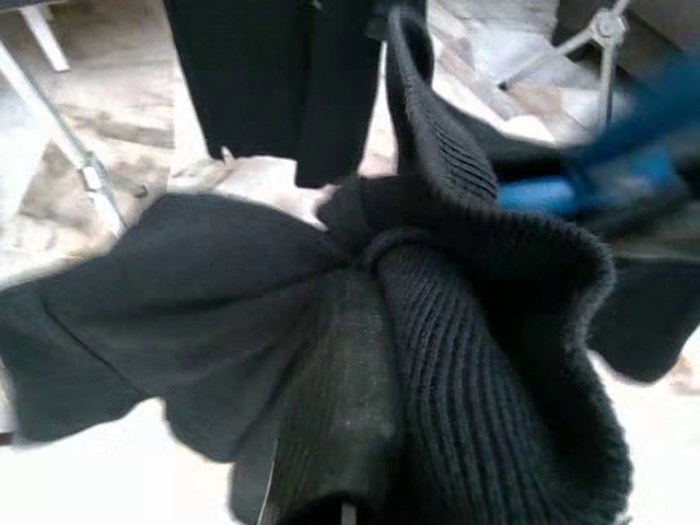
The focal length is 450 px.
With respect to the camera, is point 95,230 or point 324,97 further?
point 95,230

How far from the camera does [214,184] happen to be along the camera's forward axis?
3.416 ft

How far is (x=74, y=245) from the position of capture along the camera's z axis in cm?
92.7

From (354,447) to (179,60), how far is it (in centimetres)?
76.3

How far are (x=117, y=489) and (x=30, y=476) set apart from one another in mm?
143

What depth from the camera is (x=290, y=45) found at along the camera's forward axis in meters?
0.60

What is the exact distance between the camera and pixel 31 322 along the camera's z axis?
17.1cm

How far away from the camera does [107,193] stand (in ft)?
2.23

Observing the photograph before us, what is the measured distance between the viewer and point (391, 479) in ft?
0.21

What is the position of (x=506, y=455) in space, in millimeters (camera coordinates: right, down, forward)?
(22, 28, 64)

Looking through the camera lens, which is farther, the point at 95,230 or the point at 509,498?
the point at 95,230

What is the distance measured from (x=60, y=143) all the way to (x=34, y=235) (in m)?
0.42

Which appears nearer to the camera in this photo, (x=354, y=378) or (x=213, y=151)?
(x=354, y=378)

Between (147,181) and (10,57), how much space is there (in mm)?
538

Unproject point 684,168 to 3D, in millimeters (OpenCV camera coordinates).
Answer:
(109, -31, 144)

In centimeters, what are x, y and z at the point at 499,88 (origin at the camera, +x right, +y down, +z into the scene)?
(43.5, -52.4, 131.7)

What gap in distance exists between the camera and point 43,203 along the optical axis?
972mm

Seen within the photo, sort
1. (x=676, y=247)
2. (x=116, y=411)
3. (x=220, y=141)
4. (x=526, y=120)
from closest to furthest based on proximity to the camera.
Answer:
(x=676, y=247) < (x=116, y=411) < (x=220, y=141) < (x=526, y=120)

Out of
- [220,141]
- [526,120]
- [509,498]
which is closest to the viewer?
[509,498]

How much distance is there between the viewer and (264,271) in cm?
12.4

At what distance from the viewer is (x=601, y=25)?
3.221ft

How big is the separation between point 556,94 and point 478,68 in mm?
247
